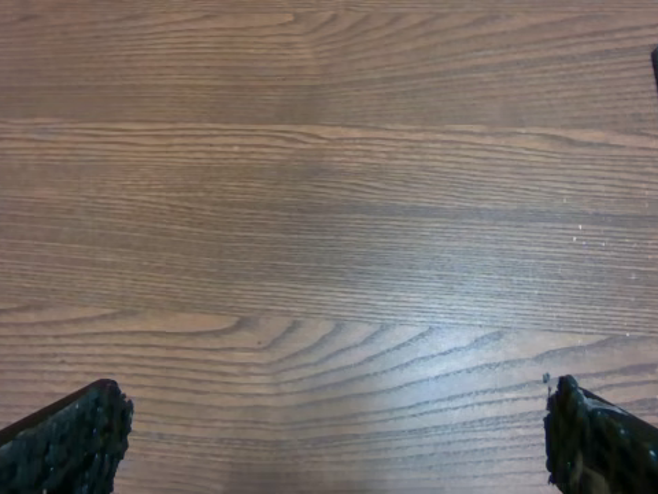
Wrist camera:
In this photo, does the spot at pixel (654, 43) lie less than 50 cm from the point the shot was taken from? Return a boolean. True
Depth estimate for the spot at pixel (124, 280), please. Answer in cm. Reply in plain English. The camera sees the spot at pixel (124, 280) at a depth of 34.1 cm.
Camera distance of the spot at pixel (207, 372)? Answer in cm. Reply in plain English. Looking through the camera, the spot at pixel (207, 372) is about 31.2 cm away.
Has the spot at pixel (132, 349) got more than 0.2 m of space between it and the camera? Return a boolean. True
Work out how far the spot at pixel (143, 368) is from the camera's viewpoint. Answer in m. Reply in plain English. Along the camera's viewing axis, the spot at pixel (143, 368) is 0.317 m out.
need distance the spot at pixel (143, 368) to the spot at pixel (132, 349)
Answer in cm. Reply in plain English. The real-world distance between the spot at pixel (143, 368) and the spot at pixel (132, 349) is approximately 1.7 cm.
